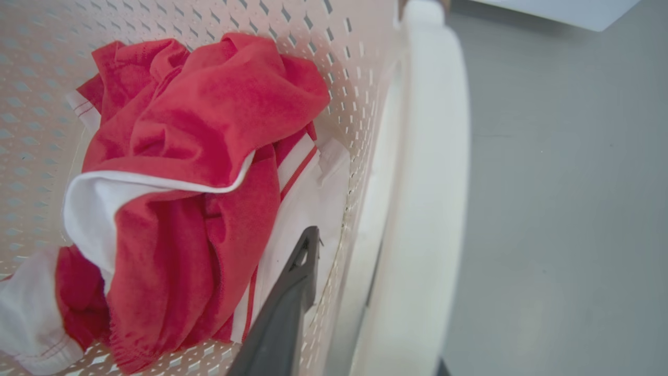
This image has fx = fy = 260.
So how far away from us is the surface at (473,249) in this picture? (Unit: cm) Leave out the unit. 19
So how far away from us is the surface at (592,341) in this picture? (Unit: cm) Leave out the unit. 18
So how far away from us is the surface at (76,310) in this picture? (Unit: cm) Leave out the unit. 12
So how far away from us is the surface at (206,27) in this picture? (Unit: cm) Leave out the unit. 15
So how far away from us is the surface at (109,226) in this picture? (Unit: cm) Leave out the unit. 11
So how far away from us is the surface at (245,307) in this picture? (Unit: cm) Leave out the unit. 15
